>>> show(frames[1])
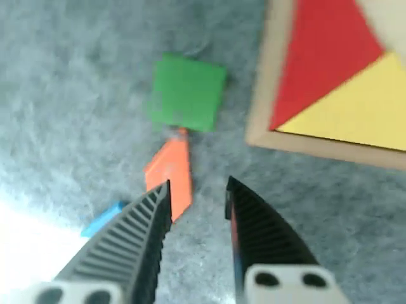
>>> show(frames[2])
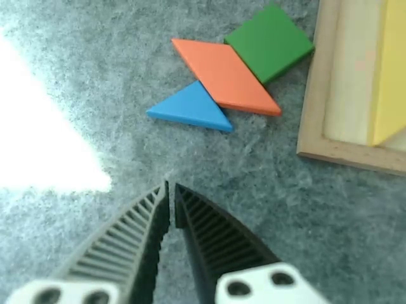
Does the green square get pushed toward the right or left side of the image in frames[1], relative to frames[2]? left
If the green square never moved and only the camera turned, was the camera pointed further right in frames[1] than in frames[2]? yes
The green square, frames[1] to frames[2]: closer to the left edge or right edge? right edge
